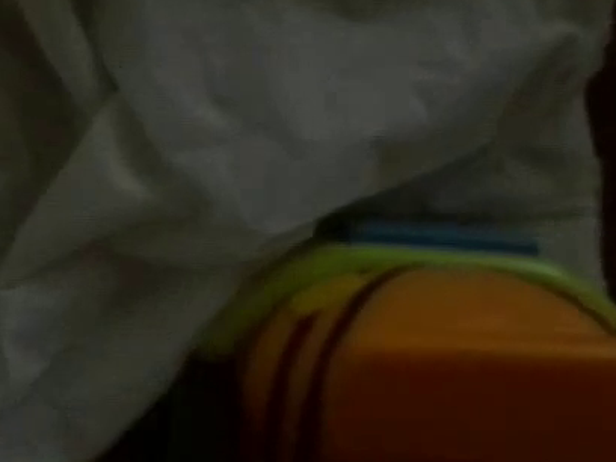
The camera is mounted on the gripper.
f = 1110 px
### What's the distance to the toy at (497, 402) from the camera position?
Roughly 13.3 cm from the viewpoint.

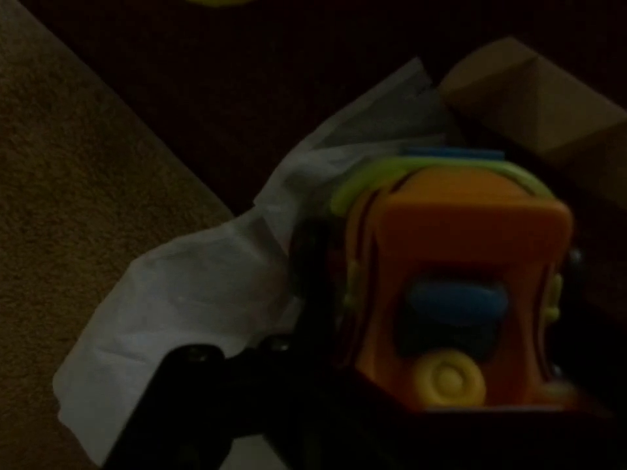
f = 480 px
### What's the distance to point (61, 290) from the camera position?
Roughly 20.0 cm from the viewpoint.

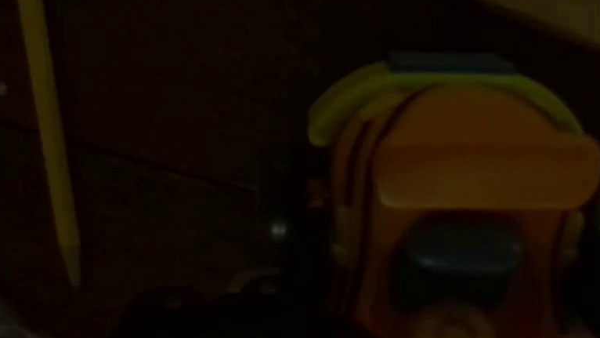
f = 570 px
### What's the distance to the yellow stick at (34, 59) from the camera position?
Roughly 19.2 cm from the viewpoint.

